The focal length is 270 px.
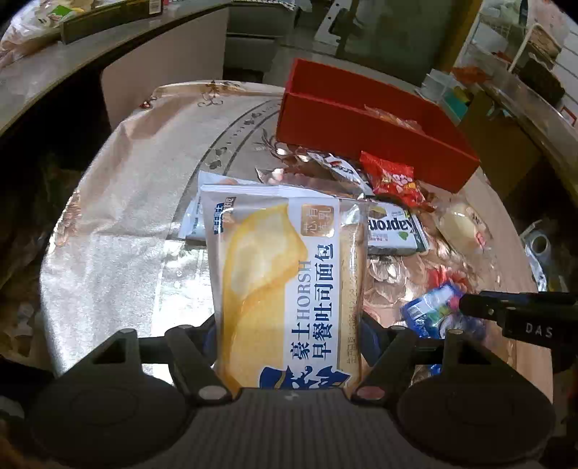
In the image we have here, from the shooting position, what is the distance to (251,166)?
27.9cm

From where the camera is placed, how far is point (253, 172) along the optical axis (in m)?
0.274

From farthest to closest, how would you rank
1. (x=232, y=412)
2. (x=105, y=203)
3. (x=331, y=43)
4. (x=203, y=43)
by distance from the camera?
(x=331, y=43)
(x=203, y=43)
(x=105, y=203)
(x=232, y=412)

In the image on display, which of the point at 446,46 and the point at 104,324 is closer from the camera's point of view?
the point at 104,324

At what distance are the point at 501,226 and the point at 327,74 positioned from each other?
1.269 ft

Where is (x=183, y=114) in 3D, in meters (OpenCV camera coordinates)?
(-0.148, -0.186, 0.313)

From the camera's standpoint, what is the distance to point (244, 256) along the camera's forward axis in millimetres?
127

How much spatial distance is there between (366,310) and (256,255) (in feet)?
0.425

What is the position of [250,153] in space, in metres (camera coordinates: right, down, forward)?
(-0.047, -0.111, 0.291)

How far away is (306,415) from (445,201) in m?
0.365

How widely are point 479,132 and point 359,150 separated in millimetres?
741

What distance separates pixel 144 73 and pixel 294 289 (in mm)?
377

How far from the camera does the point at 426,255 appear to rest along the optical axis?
265 mm

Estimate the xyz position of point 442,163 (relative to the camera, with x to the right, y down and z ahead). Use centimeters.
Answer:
(20.4, -11.7, 30.8)

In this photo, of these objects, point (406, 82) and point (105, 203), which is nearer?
point (105, 203)

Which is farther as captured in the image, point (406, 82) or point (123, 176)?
point (406, 82)

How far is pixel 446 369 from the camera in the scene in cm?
6.2

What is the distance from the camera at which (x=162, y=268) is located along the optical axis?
0.199m

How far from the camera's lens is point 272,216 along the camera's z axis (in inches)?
5.19

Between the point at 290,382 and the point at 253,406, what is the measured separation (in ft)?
0.224

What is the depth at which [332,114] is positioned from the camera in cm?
27.6

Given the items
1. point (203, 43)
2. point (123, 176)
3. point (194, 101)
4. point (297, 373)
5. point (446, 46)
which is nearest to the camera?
point (297, 373)

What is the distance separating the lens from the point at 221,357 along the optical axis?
0.117 metres
